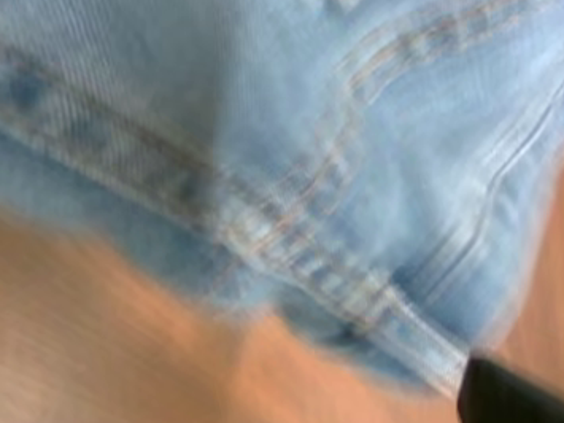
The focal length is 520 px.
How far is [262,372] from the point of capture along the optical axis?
0.754 feet

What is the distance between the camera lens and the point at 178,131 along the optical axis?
0.146 meters

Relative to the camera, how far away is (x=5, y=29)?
10.7 centimetres

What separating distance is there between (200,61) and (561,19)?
18.6 centimetres

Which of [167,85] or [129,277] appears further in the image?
[129,277]

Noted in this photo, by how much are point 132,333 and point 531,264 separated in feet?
0.939

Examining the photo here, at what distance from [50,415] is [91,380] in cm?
1.7

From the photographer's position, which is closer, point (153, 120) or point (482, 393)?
point (482, 393)

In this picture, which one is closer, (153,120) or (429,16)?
(153,120)

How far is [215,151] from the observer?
0.156 meters

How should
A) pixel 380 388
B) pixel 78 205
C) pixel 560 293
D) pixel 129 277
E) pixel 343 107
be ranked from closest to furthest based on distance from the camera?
pixel 78 205, pixel 129 277, pixel 343 107, pixel 380 388, pixel 560 293

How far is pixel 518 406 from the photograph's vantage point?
3.28 inches

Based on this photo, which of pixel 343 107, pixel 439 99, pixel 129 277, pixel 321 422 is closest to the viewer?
pixel 129 277

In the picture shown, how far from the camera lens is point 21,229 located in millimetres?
131

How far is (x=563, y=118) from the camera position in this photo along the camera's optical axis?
290mm

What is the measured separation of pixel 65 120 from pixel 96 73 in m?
0.014

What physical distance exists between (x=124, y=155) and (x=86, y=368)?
0.076m

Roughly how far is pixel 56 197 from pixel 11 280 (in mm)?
27

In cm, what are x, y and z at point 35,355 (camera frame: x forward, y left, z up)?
(15.1, 7.6, -4.4)

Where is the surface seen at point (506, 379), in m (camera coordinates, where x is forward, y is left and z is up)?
(0.087, -0.035, -0.027)

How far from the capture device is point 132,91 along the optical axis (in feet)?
0.434

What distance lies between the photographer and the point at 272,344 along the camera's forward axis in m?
0.225

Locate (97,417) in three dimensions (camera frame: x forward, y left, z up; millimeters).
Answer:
(179, 66, -74)
